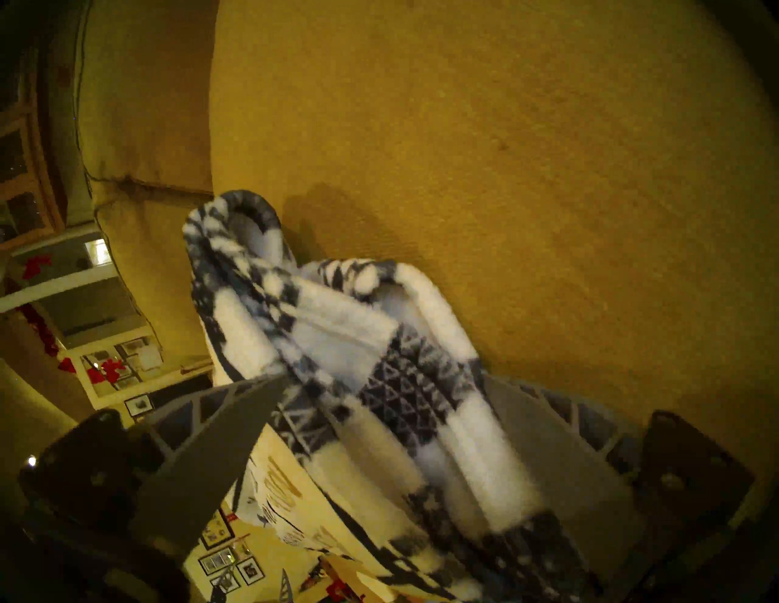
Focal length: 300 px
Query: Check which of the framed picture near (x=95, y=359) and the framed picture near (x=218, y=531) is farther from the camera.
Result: The framed picture near (x=218, y=531).
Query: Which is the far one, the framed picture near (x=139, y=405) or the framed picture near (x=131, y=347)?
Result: The framed picture near (x=139, y=405).
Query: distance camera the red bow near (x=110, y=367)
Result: ~2842 millimeters.
